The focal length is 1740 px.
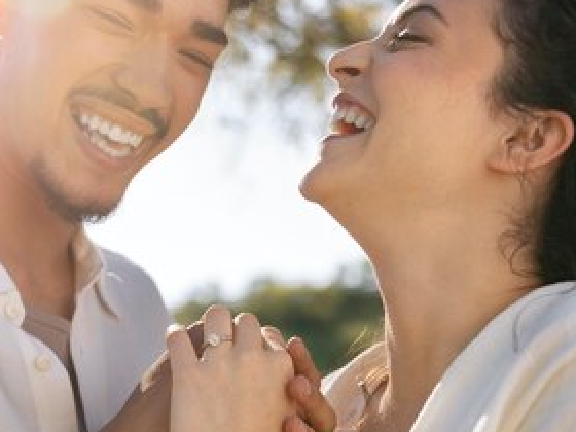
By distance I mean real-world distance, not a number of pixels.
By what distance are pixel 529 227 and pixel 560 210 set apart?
0.06 meters

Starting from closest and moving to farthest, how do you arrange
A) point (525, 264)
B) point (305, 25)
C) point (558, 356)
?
point (558, 356), point (525, 264), point (305, 25)

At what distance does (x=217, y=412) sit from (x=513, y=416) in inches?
21.0

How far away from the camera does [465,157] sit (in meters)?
3.02

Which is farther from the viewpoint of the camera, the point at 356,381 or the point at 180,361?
the point at 356,381

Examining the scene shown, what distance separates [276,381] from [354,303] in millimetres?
12673

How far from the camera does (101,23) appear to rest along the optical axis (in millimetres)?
3378

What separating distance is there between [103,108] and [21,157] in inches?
7.5

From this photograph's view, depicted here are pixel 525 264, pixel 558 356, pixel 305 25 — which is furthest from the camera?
pixel 305 25

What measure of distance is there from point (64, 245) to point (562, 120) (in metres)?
1.07

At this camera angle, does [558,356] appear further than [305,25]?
No

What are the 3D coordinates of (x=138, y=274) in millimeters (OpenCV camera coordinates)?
(-326, 128, 3791)

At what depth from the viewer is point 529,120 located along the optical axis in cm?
305

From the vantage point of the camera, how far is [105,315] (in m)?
3.48

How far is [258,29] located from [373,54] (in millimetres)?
6637

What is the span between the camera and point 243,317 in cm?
298

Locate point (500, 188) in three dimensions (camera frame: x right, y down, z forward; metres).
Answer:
(0.37, -0.05, 3.05)

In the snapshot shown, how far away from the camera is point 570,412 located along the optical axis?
2415 mm

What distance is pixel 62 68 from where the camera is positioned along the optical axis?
3370mm

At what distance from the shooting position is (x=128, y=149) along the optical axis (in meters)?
3.42

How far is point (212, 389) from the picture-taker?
2836 mm

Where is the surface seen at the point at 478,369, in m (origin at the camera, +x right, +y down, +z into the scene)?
(0.29, 0.24, 2.67)

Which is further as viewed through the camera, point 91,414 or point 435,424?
point 91,414
